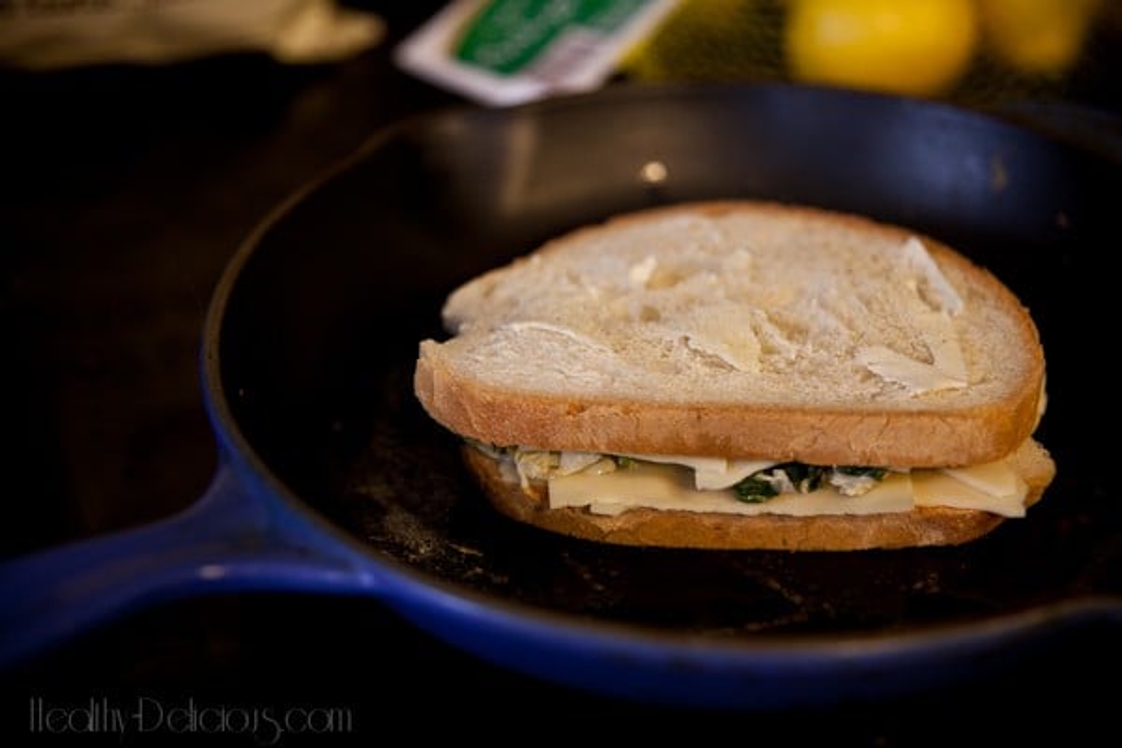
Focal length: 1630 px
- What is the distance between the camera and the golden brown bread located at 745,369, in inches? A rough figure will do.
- 14 inches
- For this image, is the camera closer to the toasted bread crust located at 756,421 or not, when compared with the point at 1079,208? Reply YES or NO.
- YES
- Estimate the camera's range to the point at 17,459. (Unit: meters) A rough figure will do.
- 0.41 meters
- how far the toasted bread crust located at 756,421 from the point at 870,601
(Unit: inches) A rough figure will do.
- 2 inches
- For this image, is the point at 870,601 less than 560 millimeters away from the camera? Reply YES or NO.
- YES
